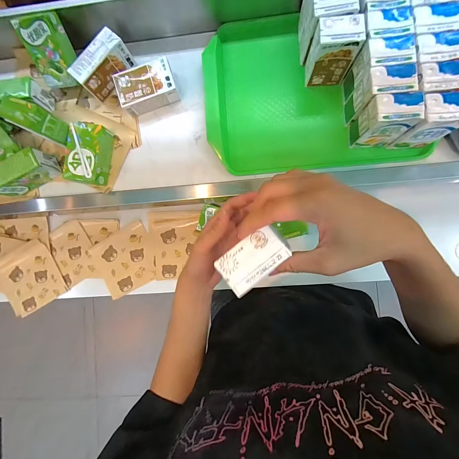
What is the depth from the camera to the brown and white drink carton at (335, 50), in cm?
42.0
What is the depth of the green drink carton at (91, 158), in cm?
48.5
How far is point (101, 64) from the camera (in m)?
0.454
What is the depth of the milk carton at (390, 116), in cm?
40.4
